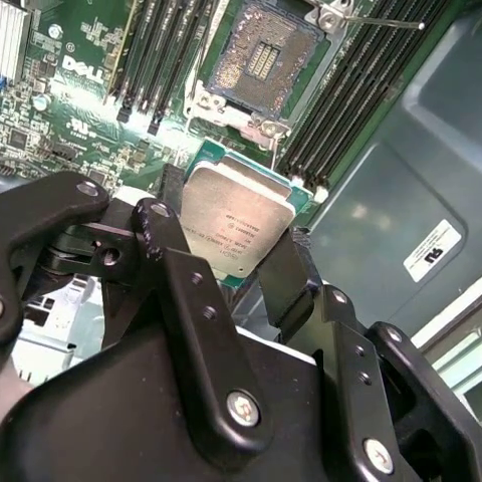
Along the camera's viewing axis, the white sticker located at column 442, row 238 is 18.6 cm out.
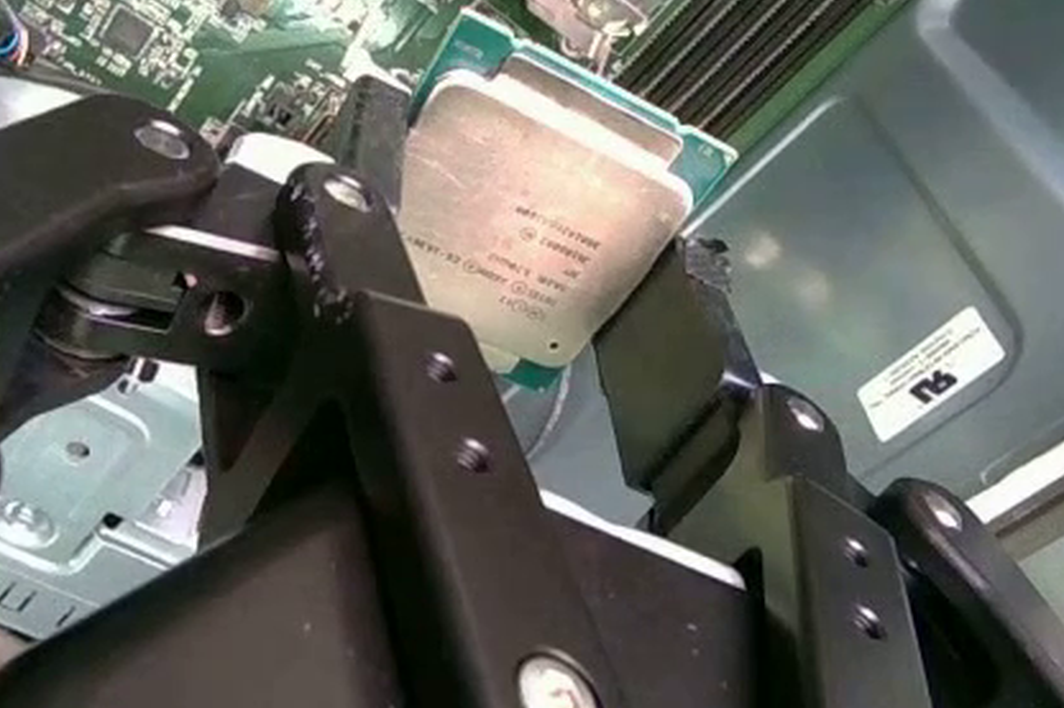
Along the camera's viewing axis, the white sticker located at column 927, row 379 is 20.4 cm out.
